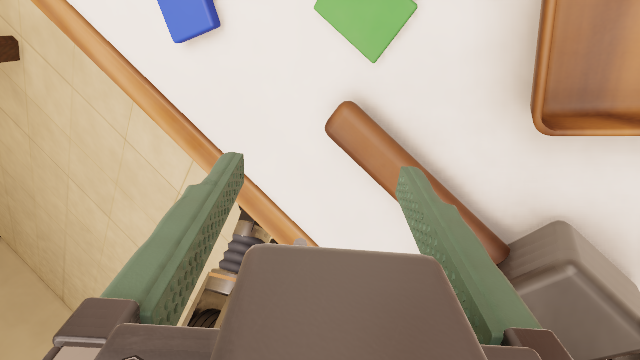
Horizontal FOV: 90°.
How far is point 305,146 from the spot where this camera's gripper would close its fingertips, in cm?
12.3

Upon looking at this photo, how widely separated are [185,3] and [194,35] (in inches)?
0.97

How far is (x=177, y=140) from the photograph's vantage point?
1.183 feet

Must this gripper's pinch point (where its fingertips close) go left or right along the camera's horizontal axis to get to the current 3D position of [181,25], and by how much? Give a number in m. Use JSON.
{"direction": "left", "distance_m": 0.122}

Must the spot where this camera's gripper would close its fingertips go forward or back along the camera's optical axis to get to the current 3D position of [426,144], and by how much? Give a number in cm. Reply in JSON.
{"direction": "forward", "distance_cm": 6.7}

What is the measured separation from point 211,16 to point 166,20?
5.2 centimetres

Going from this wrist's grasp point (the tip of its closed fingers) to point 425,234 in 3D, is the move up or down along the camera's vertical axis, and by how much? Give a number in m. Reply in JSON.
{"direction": "down", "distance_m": 0.024}

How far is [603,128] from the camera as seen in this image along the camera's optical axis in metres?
0.157

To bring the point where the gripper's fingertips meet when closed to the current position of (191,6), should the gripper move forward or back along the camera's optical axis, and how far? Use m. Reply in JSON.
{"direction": "forward", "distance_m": 0.096}

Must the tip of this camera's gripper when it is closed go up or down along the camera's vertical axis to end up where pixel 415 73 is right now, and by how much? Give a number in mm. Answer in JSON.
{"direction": "up", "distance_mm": 69}

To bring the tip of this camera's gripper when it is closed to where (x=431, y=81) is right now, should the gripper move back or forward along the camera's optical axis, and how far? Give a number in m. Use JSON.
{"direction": "forward", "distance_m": 0.047}

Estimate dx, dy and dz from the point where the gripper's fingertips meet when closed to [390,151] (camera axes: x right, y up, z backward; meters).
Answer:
(0.049, 0.017, -0.058)

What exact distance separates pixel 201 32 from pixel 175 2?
0.104 feet

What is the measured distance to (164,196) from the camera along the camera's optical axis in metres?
1.936

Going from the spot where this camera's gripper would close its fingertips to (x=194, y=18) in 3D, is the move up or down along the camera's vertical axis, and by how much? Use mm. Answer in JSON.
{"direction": "up", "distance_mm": 133}

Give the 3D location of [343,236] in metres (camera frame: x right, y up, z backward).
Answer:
(0.023, -0.055, -0.313)

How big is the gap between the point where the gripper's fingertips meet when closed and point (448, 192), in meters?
0.109

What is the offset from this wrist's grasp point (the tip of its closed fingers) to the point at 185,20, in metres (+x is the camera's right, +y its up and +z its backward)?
(-0.116, 0.134, -0.105)

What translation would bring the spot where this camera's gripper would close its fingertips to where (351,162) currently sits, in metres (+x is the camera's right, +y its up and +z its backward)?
(0.026, 0.012, -0.104)

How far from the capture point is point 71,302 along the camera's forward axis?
4.019m
